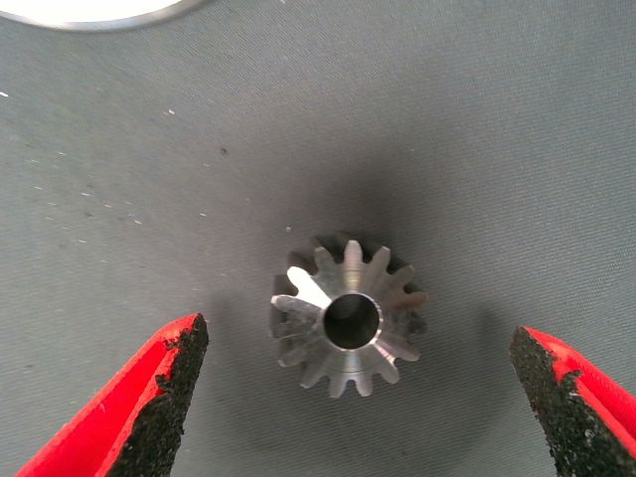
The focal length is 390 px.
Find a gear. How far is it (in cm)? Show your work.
Pixel: (363, 343)
Endpoints: (347, 242), (351, 380)
Apparent size = √((351 − 347)² + (380 − 242)²) = 138 px
Physical size ≈ 3.6 cm
Depth = focal length × physical size ÷ apparent size = 390 × 3.6 ÷ 138 = 10.2 cm
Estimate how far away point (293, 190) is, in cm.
11.4
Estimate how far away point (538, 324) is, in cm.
13.0
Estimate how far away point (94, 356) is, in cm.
11.3
